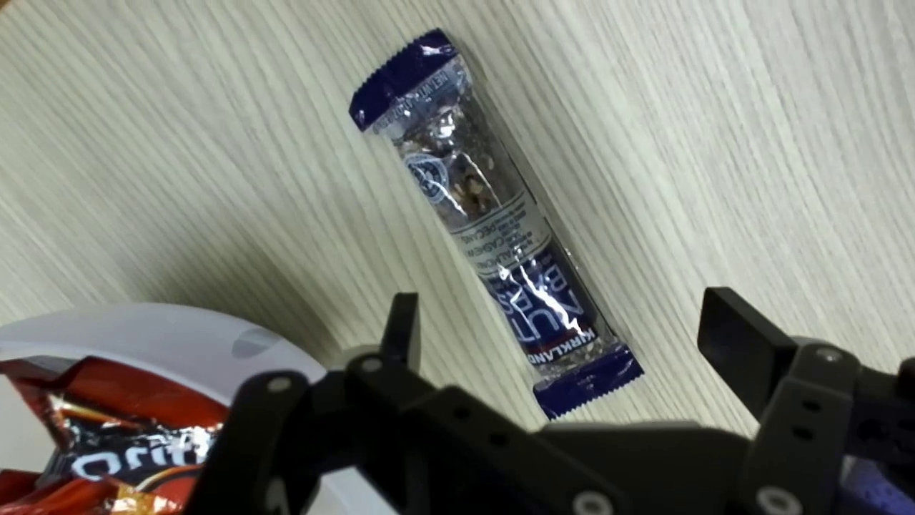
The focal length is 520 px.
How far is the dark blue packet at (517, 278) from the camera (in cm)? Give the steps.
Actual size: about 16.1 cm
Edge pixels: (390, 58), (588, 402)
Size in the image = sqrt((588 - 390)^2 + (402 - 58)^2) = 397 px
Depth = focal length * actual size / size in the image = 520 * 16.1 / 397 = 21.1 cm
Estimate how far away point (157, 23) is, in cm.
20.3
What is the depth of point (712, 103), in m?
0.195
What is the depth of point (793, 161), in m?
0.199
